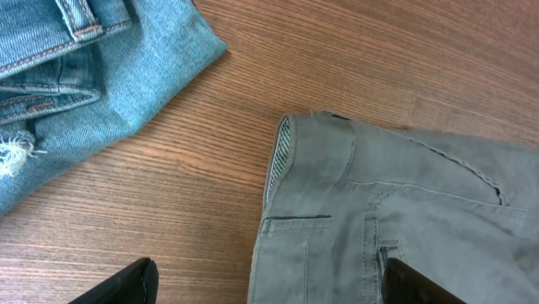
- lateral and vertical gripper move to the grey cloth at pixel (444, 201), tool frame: right 15 cm, down 7 cm
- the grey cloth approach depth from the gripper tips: 15 cm
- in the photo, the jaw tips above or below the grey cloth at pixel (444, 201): below
